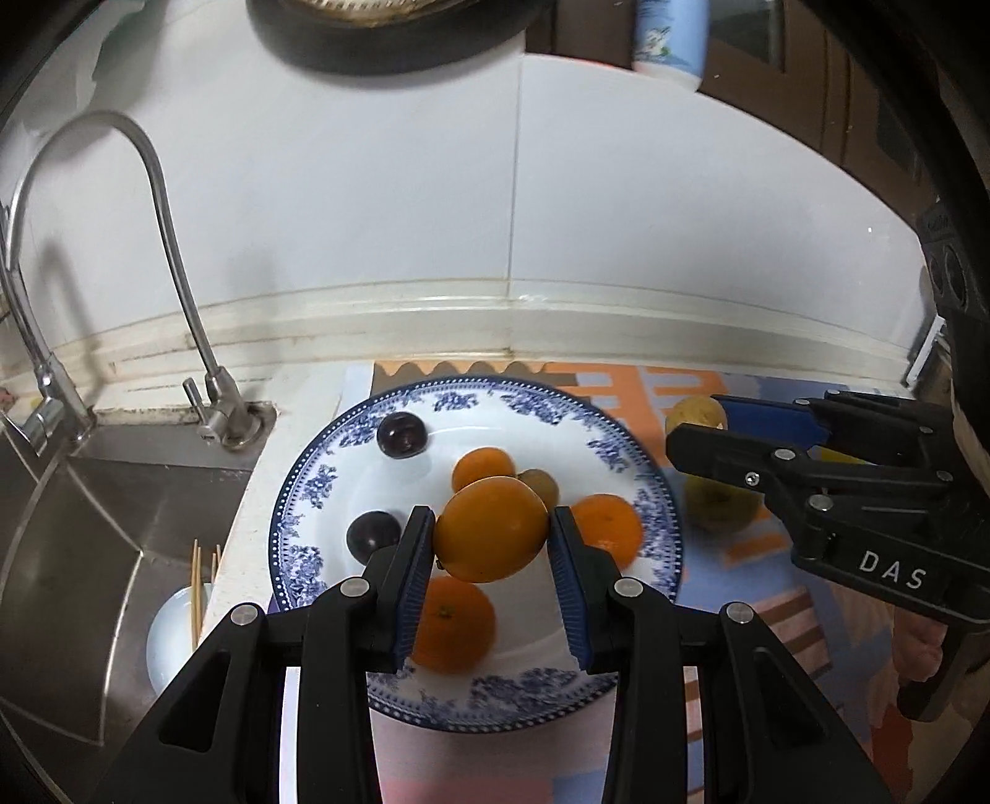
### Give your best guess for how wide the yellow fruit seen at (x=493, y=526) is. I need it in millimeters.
37

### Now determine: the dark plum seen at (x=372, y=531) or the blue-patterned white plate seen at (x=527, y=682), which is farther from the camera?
dark plum

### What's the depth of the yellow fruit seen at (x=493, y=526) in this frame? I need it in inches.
4.2

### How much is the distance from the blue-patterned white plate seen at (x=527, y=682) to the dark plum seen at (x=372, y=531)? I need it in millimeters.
95

